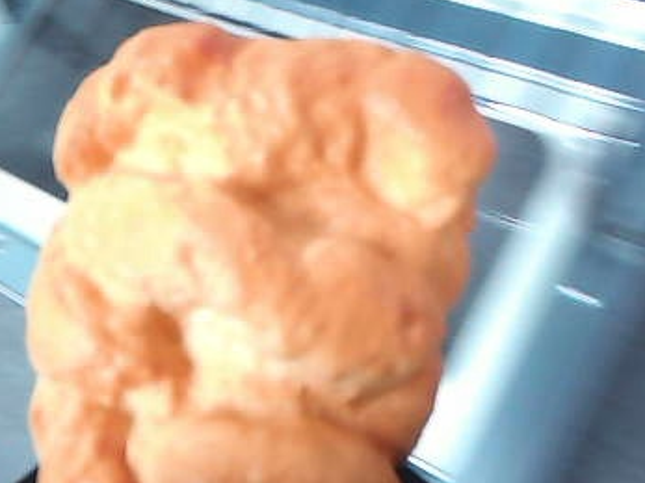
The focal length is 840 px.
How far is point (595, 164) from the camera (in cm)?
29.0
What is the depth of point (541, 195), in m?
0.293
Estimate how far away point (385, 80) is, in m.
0.093
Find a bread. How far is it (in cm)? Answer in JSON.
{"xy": [250, 275], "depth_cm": 8.3}
